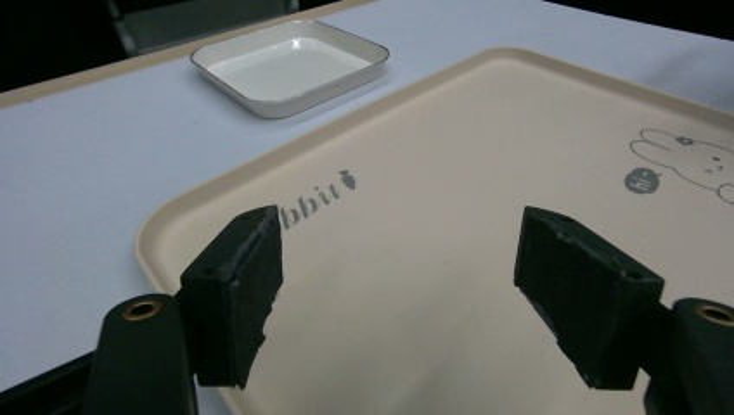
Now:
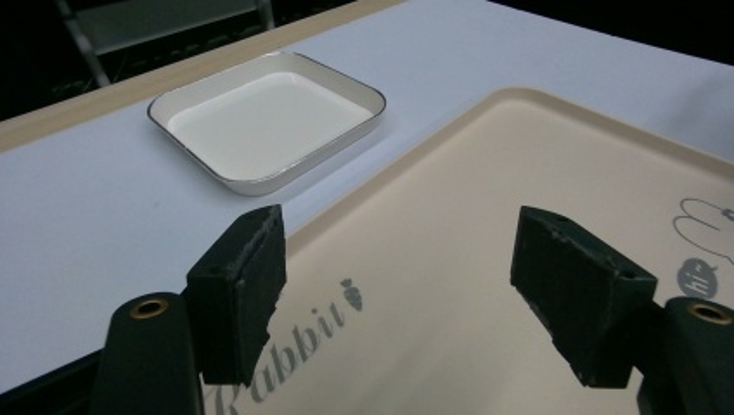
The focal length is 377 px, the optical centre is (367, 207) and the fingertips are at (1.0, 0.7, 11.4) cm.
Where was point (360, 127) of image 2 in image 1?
[364, 71]
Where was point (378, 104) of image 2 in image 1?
[382, 56]
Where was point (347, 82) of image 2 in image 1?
[357, 41]
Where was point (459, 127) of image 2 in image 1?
[451, 74]
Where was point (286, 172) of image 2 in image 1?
[301, 97]
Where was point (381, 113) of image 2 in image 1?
[384, 62]
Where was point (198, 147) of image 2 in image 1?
[230, 86]
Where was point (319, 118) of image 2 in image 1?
[331, 69]
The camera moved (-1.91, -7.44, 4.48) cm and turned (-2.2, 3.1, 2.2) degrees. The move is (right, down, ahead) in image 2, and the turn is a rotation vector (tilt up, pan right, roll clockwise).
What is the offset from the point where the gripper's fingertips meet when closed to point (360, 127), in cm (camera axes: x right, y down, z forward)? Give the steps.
In image 1: (364, 71)
Lens distortion: small
With the camera's turn undone = (364, 71) rotated by (2.2, -3.1, -2.2) degrees = (338, 55)
Disparity in y = 55 − 127 = -72 px
Pixels from centre = 55 − 207 = -152 px
Depth = (focal length × move down − pixels from centre × move ahead) ÷ disparity = (377 × (-7.44) − (-152) × 4.48) ÷ (-72) = (-2804.88 − (-680.96)) ÷ (-72) = -2123.92 ÷ (-72) = 29.5 cm
Right of the camera = (x − centre x) × depth ÷ focal length = (360 − 367) × 29.5 ÷ 377 = -0.5 cm
Down from the camera = (y − centre y) × depth ÷ focal length = (127 − 207) × 29.5 ÷ 377 = -6.3 cm
Offset = (right, down, depth) − fingertips = (-0.5, -6.3, 29.5) − (1.0, 0.7, 11.4) = (-1.5, -7.0, 18.1) cm
Between the fingers? no
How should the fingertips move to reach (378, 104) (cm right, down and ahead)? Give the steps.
In image 1: (382, 56)
Lens distortion: small
With the camera's turn undone = (382, 56) rotated by (2.2, -3.1, -2.2) degrees = (355, 39)
Disparity in y = 39 − 104 = -65 px
Pixels from centre = 39 − 207 = -168 px
Depth = (focal length × move down − pixels from centre × move ahead) ÷ disparity = (377 × (-7.44) − (-168) × 4.48) ÷ (-65) = (-2804.88 − (-752.64)) ÷ (-65) = -2052.24 ÷ (-65) = 31.6 cm
Right of the camera = (x − centre x) × depth ÷ focal length = (378 − 367) × 31.6 ÷ 377 = 0.9 cm
Down from the camera = (y − centre y) × depth ÷ focal length = (104 − 207) × 31.6 ÷ 377 = -8.6 cm
Offset = (right, down, depth) − fingertips = (0.9, -8.6, 31.6) − (1.0, 0.7, 11.4) = (-0.1, -9.3, 20.2) cm
Between the fingers? no
